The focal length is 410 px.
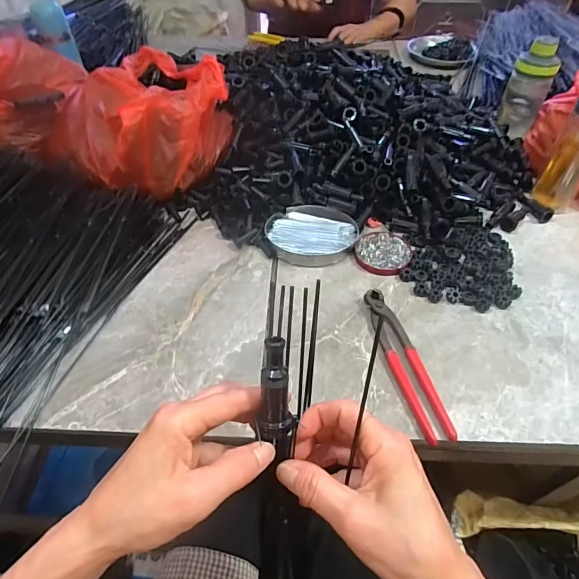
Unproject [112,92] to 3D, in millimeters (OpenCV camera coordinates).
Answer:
(-301, -335, 696)

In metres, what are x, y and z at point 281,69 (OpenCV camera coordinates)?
(-0.015, -0.408, 0.759)

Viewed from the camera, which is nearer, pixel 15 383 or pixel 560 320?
pixel 15 383

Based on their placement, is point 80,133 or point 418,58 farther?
point 418,58

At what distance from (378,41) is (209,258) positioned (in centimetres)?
93.5

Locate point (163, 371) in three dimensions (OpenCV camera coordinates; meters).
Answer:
(-0.147, 0.095, 0.475)

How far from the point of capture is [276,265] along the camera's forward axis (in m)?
0.59

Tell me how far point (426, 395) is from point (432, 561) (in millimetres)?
235

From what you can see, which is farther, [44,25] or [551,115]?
[44,25]

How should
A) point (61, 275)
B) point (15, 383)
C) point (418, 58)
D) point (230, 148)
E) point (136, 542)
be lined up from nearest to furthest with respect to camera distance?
point (136, 542) → point (15, 383) → point (61, 275) → point (230, 148) → point (418, 58)

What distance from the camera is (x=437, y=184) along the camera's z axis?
2.116 ft

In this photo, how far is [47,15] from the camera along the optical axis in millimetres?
792

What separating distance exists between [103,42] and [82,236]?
0.76 metres

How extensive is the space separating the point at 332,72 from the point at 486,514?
2.517 ft

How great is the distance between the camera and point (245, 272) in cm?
58.1

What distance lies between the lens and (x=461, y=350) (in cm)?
49.8

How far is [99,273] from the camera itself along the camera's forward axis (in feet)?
1.74

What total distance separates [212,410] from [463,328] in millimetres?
372

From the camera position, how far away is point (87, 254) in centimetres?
54.0

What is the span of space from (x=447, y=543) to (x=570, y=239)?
0.57 metres

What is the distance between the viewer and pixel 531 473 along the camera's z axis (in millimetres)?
788

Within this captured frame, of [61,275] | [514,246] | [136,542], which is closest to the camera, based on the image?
[136,542]

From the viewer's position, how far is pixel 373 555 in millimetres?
236
